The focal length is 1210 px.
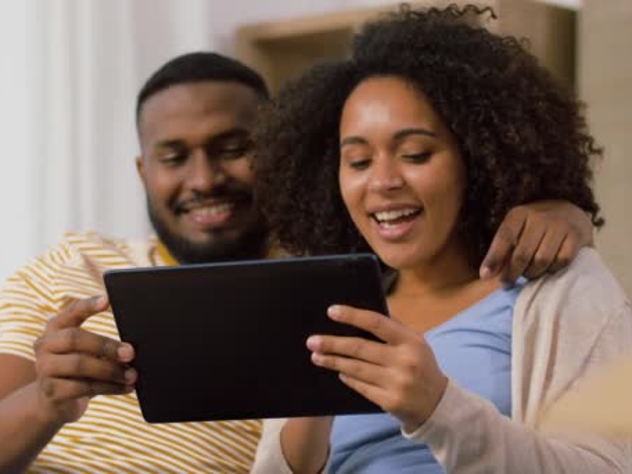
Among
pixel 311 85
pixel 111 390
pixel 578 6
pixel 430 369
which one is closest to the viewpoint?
pixel 430 369

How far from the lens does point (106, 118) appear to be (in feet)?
8.81

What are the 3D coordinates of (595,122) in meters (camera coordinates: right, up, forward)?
(0.55, 0.22, 2.37)

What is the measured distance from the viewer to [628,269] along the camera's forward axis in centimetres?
231

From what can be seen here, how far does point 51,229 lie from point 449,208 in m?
1.27

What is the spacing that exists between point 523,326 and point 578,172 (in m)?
0.30

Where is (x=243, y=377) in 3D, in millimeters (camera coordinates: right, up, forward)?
(-83, -160, 1380)

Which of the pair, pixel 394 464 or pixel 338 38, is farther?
pixel 338 38

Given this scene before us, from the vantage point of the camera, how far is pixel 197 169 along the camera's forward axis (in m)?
1.97

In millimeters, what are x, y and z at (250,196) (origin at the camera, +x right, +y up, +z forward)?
(-108, 67, 1988)

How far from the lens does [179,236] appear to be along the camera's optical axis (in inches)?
78.9

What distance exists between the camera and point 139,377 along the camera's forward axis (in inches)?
56.0

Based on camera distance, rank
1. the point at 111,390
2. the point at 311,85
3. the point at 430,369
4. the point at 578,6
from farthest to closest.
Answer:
the point at 578,6 → the point at 311,85 → the point at 111,390 → the point at 430,369

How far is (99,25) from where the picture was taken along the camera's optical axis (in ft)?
8.76

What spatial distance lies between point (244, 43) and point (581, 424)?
2408mm

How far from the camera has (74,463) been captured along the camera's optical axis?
177 cm

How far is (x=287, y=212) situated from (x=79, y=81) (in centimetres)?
98

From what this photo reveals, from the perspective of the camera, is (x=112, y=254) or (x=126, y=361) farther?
(x=112, y=254)

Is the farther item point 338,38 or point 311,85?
point 338,38

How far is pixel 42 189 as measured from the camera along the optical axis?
257 cm

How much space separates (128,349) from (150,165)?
0.68 metres

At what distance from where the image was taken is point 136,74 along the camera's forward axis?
275 centimetres

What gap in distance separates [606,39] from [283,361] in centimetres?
125
